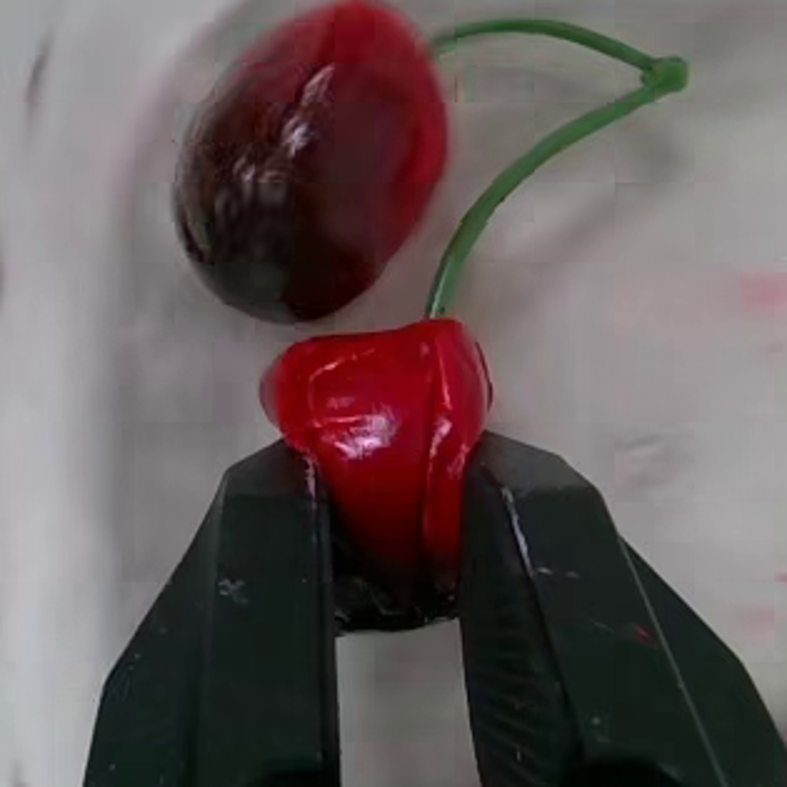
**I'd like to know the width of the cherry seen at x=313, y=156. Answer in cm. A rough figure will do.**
3 centimeters

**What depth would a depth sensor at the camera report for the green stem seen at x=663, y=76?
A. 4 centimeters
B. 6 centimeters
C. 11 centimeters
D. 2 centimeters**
C

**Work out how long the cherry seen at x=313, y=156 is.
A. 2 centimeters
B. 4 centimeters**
B

